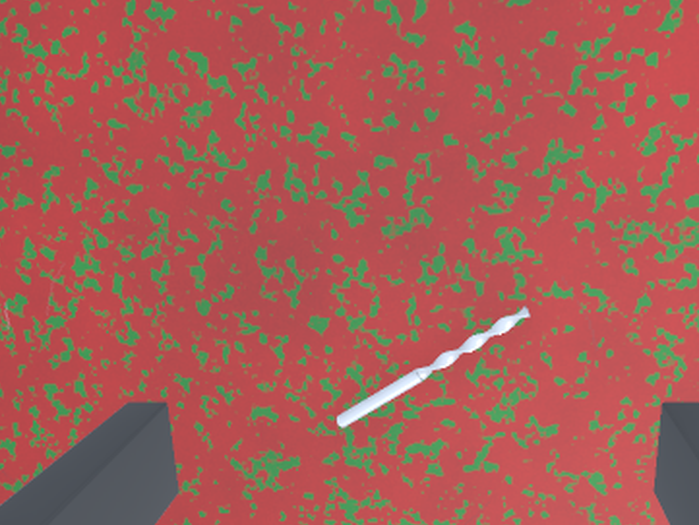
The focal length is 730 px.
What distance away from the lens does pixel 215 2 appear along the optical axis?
182 millimetres

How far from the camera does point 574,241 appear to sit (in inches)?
6.48

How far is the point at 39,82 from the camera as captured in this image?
0.199m

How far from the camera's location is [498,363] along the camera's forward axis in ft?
0.574

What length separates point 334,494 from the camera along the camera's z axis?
195 millimetres

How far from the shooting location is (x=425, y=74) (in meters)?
0.169

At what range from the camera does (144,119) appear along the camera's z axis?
0.192 meters
